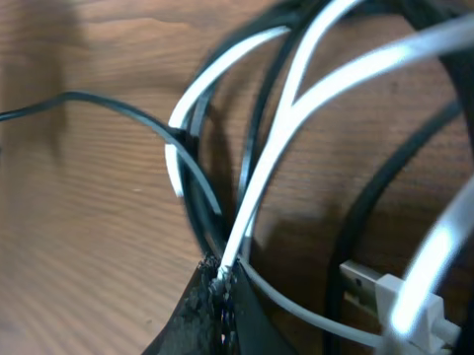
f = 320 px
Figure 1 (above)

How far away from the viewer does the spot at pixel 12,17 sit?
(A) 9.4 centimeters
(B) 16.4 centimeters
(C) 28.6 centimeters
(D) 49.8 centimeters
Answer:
C
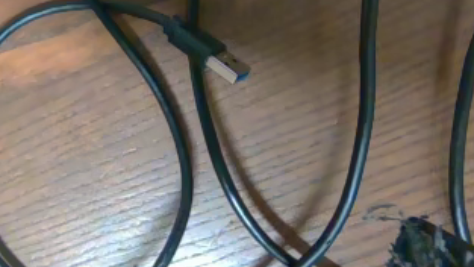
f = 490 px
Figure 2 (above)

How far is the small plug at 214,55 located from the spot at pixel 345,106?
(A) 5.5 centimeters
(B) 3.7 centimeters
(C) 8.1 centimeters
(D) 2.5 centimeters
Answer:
A
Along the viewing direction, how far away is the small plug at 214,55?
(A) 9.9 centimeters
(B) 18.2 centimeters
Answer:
B
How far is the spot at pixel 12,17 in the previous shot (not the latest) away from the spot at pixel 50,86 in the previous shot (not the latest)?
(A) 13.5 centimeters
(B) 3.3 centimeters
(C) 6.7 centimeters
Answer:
A
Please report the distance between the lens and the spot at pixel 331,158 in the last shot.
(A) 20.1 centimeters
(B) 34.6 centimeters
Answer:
A
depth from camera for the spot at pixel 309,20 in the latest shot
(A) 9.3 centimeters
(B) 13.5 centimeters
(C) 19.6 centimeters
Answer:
C
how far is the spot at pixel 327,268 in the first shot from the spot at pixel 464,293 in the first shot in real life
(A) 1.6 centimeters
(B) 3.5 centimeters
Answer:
B
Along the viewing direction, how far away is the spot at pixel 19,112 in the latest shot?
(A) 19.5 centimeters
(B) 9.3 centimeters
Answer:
A
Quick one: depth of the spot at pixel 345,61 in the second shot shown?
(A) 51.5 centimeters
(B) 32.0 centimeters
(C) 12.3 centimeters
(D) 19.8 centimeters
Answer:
D
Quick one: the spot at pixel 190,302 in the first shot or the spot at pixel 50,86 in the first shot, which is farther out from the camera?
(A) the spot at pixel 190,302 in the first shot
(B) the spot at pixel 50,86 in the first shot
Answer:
B
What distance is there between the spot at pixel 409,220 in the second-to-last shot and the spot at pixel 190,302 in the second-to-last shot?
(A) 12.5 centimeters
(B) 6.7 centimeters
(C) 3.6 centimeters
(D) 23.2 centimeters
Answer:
B
